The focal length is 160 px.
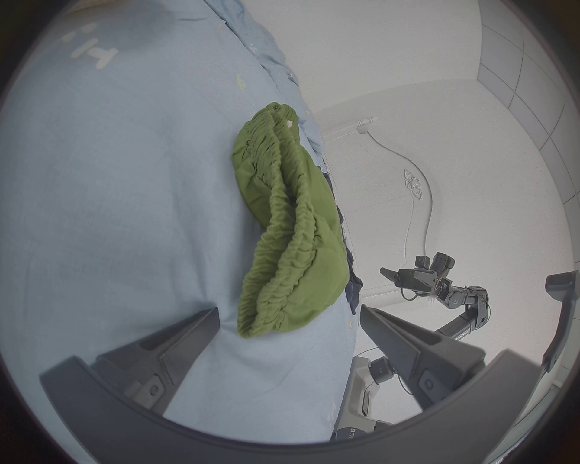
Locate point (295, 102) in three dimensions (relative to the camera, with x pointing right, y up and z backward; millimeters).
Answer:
(24, 523, -524)

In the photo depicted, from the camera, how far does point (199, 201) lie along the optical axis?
0.085 meters

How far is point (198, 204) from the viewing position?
3.33 inches

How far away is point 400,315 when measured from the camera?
70.4 centimetres

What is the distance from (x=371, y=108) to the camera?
3.653ft

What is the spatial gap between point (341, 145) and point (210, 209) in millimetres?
1337

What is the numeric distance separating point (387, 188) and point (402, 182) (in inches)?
4.63

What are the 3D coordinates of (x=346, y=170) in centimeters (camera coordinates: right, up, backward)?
(41.9, 45.4, -106.8)

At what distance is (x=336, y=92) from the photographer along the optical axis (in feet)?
4.145

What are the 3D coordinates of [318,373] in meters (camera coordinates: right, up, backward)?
(0.039, -0.192, -0.165)

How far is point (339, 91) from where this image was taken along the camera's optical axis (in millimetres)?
1256

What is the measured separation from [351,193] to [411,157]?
1.728ft

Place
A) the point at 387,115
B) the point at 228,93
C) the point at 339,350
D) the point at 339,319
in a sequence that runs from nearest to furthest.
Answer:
1. the point at 228,93
2. the point at 339,350
3. the point at 339,319
4. the point at 387,115

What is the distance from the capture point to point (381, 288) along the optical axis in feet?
2.621

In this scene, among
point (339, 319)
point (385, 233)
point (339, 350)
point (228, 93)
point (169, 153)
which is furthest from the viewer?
point (385, 233)

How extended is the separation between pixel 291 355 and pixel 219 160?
0.185 metres

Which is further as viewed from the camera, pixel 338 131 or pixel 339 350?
pixel 338 131

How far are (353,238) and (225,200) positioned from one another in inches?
37.21

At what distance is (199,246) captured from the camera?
0.080 meters

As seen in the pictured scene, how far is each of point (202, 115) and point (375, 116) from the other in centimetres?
157.1

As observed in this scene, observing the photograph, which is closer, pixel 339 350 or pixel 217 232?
pixel 217 232

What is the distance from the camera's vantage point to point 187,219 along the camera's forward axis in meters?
0.076

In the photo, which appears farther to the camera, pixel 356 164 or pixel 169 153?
pixel 356 164
